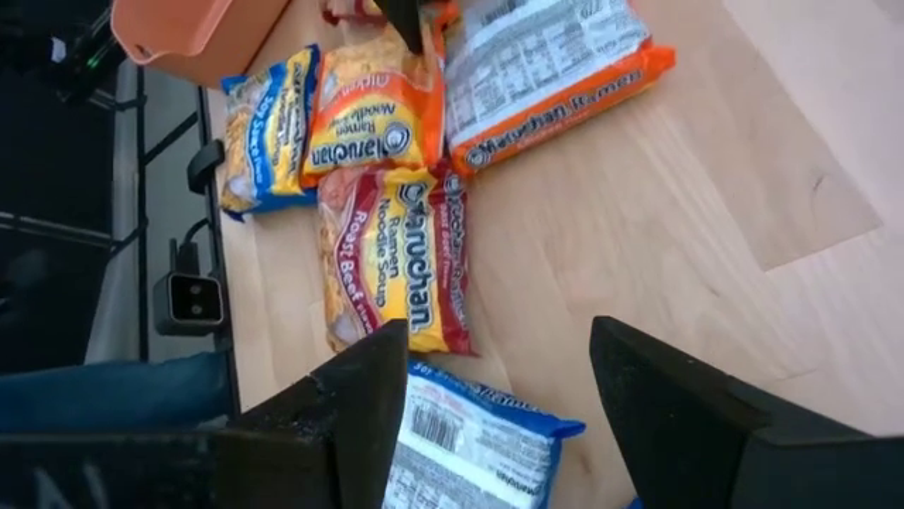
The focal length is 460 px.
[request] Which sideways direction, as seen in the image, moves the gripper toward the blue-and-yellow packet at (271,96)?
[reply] Left.
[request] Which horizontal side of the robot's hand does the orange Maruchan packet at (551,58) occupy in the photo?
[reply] Right.
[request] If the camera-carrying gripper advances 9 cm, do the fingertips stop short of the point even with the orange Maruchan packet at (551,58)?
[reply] Yes.
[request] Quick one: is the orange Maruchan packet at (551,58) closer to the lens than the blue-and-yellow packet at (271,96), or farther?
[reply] Closer.
